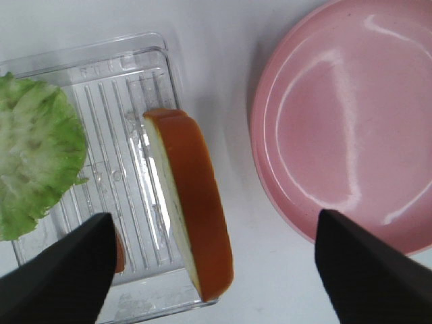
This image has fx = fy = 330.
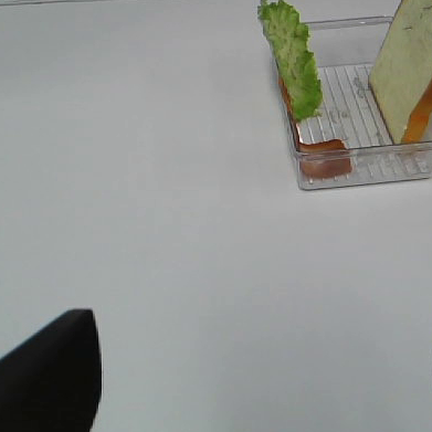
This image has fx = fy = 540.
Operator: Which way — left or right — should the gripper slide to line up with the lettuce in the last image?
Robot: right
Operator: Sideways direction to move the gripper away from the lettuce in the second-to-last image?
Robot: right
